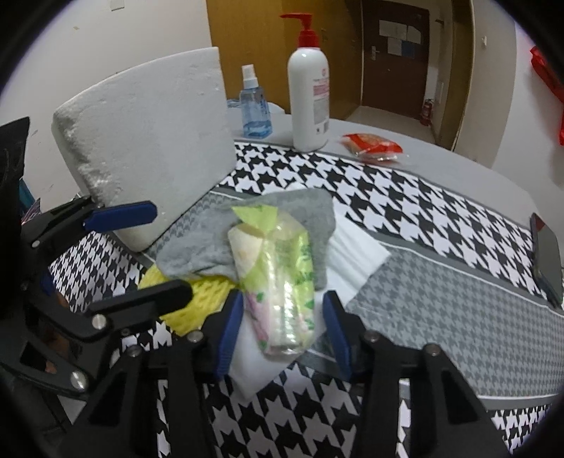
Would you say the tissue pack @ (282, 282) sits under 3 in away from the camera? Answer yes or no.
no

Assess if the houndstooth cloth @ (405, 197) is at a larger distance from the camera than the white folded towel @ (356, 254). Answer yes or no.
yes

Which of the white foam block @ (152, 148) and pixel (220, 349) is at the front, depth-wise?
pixel (220, 349)

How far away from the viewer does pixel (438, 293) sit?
5.1 in

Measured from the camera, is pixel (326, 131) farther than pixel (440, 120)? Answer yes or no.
no

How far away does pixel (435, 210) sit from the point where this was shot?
7.3 in

